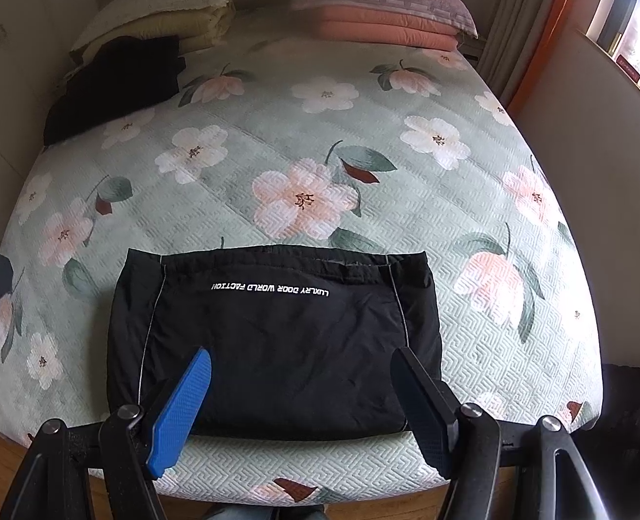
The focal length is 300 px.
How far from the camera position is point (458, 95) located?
862 millimetres

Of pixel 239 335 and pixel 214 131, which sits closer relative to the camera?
pixel 239 335

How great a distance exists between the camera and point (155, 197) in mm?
630

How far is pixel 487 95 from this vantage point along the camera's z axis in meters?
0.889

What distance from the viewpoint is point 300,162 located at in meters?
0.679

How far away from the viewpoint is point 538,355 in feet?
1.642

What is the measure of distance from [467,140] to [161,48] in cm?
108.6

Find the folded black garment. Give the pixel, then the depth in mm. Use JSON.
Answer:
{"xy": [273, 343], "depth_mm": 416}

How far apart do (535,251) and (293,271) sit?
0.607 meters

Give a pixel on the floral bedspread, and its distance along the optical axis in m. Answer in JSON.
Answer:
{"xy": [353, 182], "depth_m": 0.660}

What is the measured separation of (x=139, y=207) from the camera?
0.618 meters

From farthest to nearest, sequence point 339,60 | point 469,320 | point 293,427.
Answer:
point 339,60, point 469,320, point 293,427

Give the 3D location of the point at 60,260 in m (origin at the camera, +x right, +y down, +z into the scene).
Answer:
(-0.668, -0.006, 0.550)

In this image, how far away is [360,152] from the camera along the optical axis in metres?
0.704

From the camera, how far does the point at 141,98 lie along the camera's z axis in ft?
2.556

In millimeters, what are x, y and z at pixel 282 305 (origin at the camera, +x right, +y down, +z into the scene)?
(-56, 68, 439)

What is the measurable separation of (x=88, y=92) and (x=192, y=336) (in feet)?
3.277

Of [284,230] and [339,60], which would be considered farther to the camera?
[339,60]

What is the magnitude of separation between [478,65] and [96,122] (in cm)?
206.4
